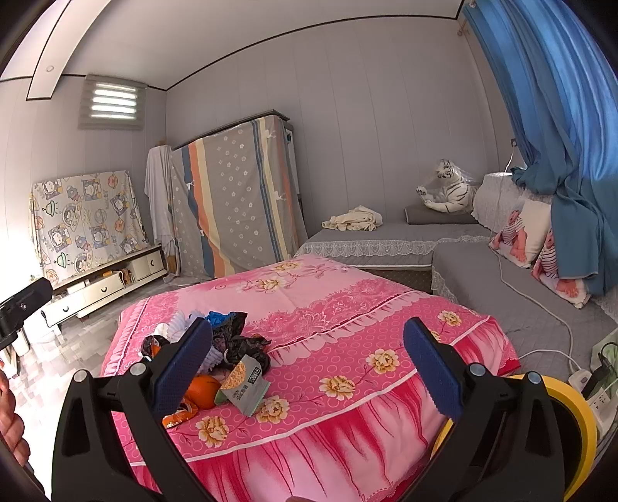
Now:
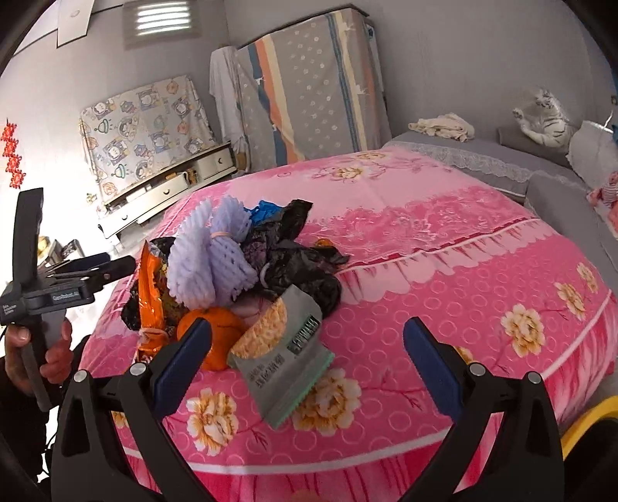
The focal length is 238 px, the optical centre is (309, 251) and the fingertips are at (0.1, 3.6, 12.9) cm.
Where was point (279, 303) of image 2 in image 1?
[240, 363]
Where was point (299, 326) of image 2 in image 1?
[252, 372]
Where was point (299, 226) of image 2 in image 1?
[241, 327]
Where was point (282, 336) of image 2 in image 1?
[245, 377]
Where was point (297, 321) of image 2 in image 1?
[251, 369]
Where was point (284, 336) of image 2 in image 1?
[246, 377]
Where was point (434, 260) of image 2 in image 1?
[325, 337]
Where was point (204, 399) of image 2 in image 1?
[206, 421]
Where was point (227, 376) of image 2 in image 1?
[215, 409]
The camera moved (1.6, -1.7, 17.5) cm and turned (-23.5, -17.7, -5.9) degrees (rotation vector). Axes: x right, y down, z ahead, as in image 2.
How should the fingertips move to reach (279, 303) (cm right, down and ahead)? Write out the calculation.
In image 1: (240, 363)
Lens distortion: too large to triangulate
Depth ≈ 14.1 cm
Right of the camera = (x - centre x) · depth / focal length = (279 - 309) · 14.1 / 238 = -1.8 cm
Down from the camera = (y - centre y) · depth / focal length = (303 - 251) · 14.1 / 238 = 3.1 cm
Offset = (right, down, depth) - fingertips = (-1.8, 3.1, 14.1) - (0.1, 3.6, 12.9) = (-1.9, -0.5, 1.2) cm
Is that point where the fingertips would close? maybe
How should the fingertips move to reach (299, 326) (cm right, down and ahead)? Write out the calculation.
In image 1: (252, 372)
Lens distortion: too large to triangulate
Depth ≈ 13.3 cm
Right of the camera = (x - centre x) · depth / focal length = (299 - 309) · 13.3 / 238 = -0.6 cm
Down from the camera = (y - centre y) · depth / focal length = (326 - 251) · 13.3 / 238 = 4.2 cm
Offset = (right, down, depth) - fingertips = (-0.6, 4.2, 13.3) - (0.1, 3.6, 12.9) = (-0.7, 0.6, 0.4) cm
Is that point where the fingertips would close? yes
